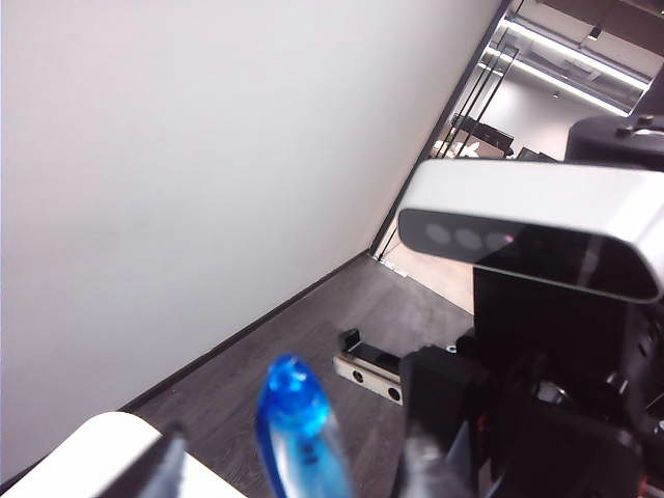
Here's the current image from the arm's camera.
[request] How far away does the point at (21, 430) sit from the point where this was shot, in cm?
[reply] 106.4 centimetres
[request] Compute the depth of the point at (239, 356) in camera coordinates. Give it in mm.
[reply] 2003 millimetres
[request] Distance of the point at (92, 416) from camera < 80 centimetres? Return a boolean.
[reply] False
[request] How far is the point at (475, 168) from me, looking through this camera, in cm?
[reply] 12.5 centimetres
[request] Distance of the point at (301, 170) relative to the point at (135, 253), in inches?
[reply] 27.3 inches
